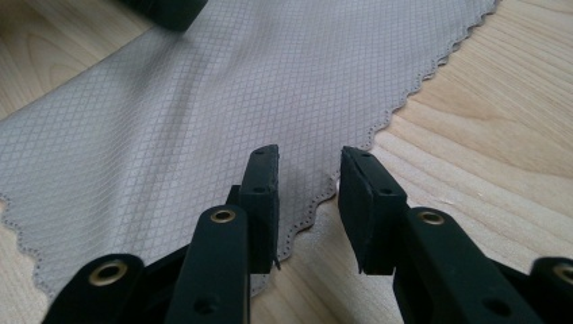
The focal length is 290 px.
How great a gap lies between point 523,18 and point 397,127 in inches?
4.33

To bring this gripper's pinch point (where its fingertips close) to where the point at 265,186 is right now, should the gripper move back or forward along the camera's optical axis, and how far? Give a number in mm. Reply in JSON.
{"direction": "back", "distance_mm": 38}

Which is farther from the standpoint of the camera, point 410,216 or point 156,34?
point 156,34

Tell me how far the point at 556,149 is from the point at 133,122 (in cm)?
18.1

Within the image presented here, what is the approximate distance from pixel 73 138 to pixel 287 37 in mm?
111

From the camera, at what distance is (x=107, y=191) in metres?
0.114

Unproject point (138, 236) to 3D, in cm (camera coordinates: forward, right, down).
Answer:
(10.0, -5.0, 2.6)

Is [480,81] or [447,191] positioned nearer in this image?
[447,191]

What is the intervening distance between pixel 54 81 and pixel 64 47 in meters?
0.024

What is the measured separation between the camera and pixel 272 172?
81 mm

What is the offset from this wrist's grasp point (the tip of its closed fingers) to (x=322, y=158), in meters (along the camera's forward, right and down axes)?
(0.007, 0.006, -0.008)

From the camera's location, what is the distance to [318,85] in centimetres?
13.8

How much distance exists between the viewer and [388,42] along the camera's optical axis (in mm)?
152

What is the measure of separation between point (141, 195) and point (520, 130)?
160 mm

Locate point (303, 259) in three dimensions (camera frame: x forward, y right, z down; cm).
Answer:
(10.1, 0.6, 3.4)

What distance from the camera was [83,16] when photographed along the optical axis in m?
0.164

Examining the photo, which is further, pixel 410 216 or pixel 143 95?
pixel 143 95

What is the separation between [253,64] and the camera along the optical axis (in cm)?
14.4

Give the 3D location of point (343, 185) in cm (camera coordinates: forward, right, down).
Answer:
(9.1, 1.8, 0.7)

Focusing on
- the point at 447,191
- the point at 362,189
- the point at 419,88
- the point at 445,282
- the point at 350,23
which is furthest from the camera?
the point at 350,23

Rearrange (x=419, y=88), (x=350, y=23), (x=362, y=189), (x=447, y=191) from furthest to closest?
(x=350, y=23), (x=419, y=88), (x=447, y=191), (x=362, y=189)

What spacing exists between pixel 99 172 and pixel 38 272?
39 mm

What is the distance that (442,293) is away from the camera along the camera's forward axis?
0.050 metres

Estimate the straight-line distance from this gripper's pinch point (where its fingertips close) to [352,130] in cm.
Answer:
3.1

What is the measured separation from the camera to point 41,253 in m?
0.103

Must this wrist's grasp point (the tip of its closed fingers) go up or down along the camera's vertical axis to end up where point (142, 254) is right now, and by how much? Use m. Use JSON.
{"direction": "down", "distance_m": 0.022}

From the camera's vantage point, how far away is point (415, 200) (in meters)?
0.111
